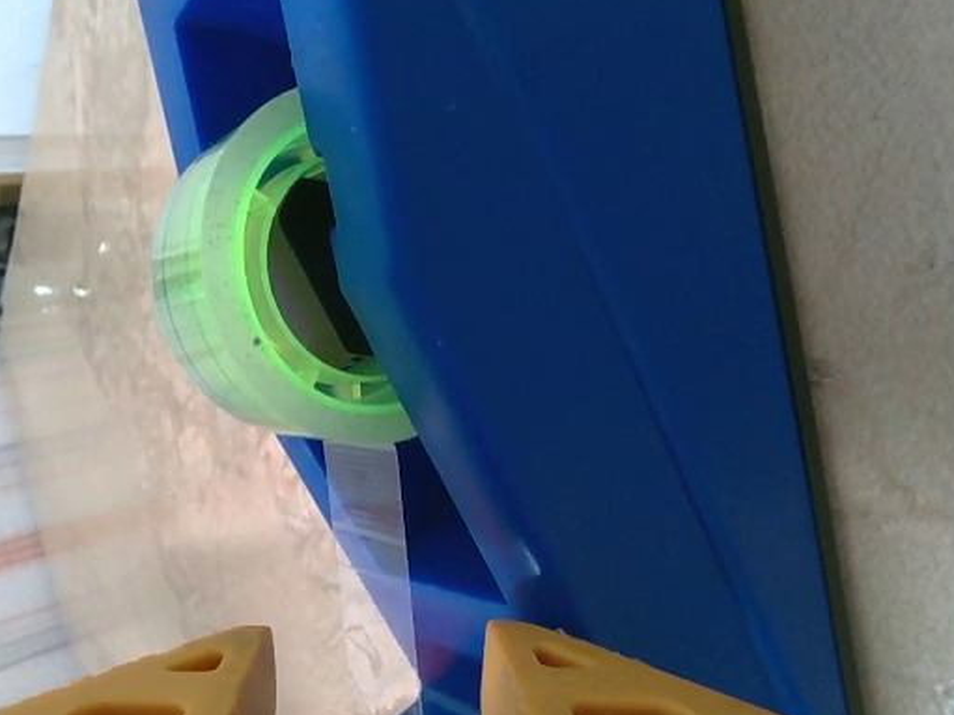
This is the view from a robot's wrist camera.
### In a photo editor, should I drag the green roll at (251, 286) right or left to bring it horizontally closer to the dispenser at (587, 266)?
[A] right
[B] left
[A]

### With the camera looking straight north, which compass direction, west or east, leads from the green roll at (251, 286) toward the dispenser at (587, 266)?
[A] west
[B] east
[B]

